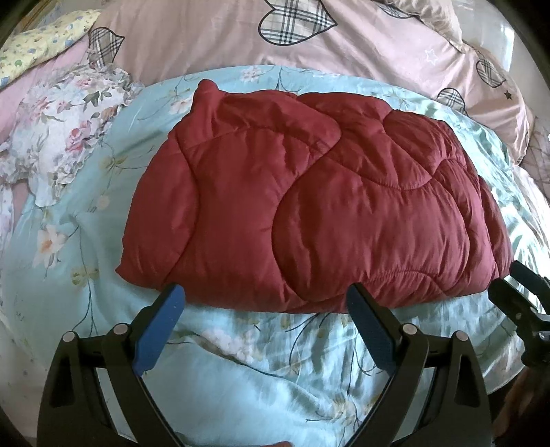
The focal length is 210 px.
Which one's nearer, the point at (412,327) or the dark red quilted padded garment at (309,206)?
Looking at the point at (412,327) and the dark red quilted padded garment at (309,206), the camera sits closer to the point at (412,327).
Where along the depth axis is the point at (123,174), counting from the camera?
The depth at the point at (123,174) is 31 centimetres.
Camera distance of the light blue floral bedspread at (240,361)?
Relative to the camera, the light blue floral bedspread at (240,361) sits at a depth of 17 centimetres.
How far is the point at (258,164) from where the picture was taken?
The picture puts the point at (258,164) at a depth of 18 centimetres.
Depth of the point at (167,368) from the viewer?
Relative to the camera, the point at (167,368) sits at a depth of 15 centimetres.
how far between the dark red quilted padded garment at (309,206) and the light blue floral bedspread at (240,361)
The actual distance between the dark red quilted padded garment at (309,206) and the light blue floral bedspread at (240,361) is close to 16 centimetres.
